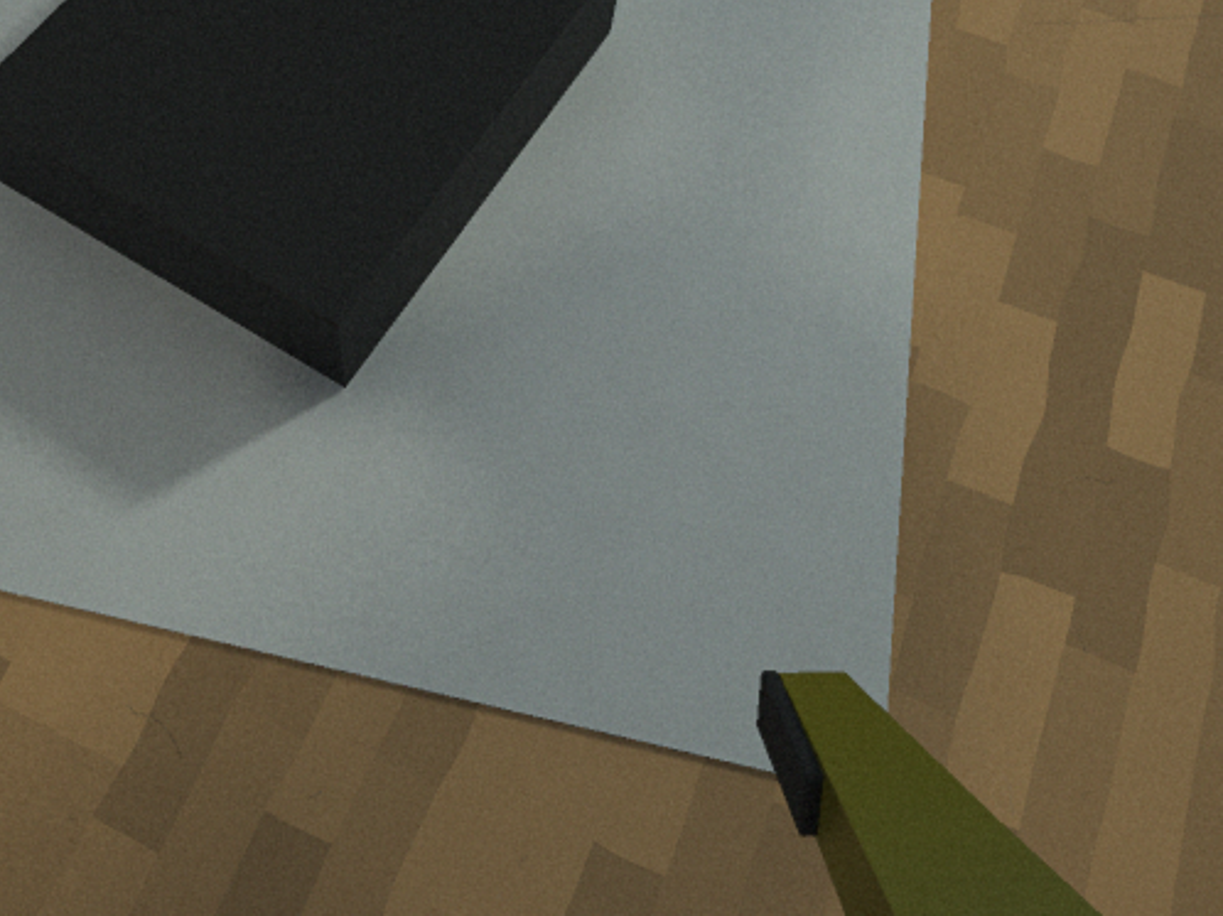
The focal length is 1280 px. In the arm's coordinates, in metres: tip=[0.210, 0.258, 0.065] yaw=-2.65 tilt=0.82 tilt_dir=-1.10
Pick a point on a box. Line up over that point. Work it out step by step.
Box: at (300, 79)
Going straight down, the gripper lands at: (377, 860)
Error right in the picture ≈ -0.021 m
Error up in the picture ≈ 0.178 m
Picture right, in the arm's axes = (cos(yaw), sin(yaw)) = (cos(-2.65), sin(-2.65)) = (-0.882, -0.472)
Picture up, in the arm's axes = (-sin(yaw), cos(yaw)) = (0.472, -0.882)
Move = error right * picture right + error up * picture up = -0.021 * (-0.882, -0.472) + 0.178 * (0.472, -0.882) = (0.103, -0.147) m
Target = tip + move = (0.210, 0.258) + (0.103, -0.147) = (0.313, 0.111) m
Distance to move = sqrt(0.103^2 + (-0.147)^2) = 0.179 m
Already lined up (within 0.02 m)? 0.179 >= 0.02, so no
